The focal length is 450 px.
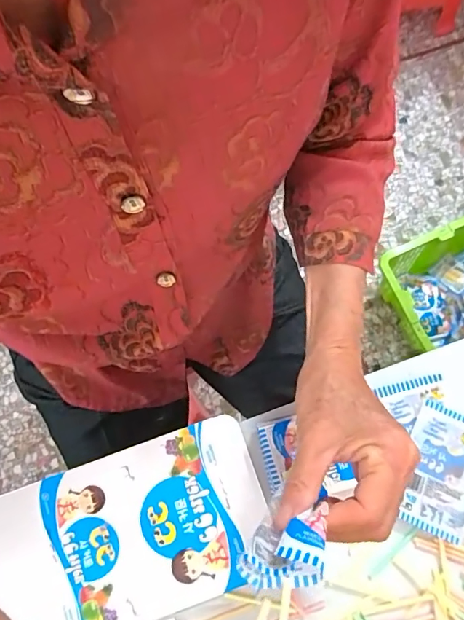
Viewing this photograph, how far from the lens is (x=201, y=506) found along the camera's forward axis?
1.273 feet

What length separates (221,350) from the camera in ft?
1.787

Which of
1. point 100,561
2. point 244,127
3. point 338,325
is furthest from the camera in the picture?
point 100,561

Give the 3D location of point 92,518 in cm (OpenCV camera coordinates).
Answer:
(-12.1, 18.1, 38.6)

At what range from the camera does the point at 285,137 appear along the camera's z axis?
279 mm

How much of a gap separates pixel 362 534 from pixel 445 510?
17.4 centimetres

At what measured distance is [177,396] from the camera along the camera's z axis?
578 millimetres

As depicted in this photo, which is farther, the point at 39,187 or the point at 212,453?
the point at 212,453

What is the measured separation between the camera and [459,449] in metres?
0.390

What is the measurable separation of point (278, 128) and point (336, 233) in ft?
0.324

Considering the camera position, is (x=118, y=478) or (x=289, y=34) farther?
(x=118, y=478)

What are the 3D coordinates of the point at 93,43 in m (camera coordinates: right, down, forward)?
(-0.058, -0.111, 0.192)

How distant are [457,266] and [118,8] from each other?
104.8cm

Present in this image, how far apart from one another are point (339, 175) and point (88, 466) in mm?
325

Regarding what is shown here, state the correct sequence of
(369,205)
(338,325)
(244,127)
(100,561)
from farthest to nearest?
(100,561)
(369,205)
(338,325)
(244,127)

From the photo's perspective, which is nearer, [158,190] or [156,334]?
[158,190]

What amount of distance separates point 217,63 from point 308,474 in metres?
0.230

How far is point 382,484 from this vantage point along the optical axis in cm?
24.6

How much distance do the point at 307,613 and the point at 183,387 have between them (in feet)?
0.955

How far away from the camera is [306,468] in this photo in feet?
0.872

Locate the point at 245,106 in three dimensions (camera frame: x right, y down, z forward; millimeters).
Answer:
(8, -113, 253)

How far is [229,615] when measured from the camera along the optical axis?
0.365 m

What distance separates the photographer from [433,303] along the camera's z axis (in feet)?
3.411
